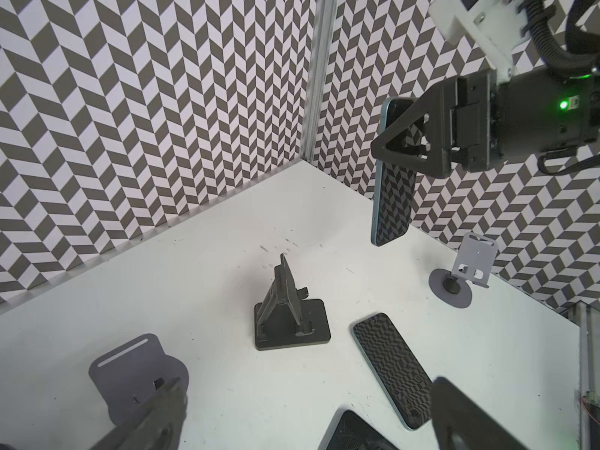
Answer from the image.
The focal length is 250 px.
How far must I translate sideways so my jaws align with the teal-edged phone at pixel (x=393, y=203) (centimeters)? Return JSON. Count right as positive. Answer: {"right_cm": 10.4}
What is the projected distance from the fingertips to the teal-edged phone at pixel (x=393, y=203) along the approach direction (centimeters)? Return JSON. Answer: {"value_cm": 20.9}
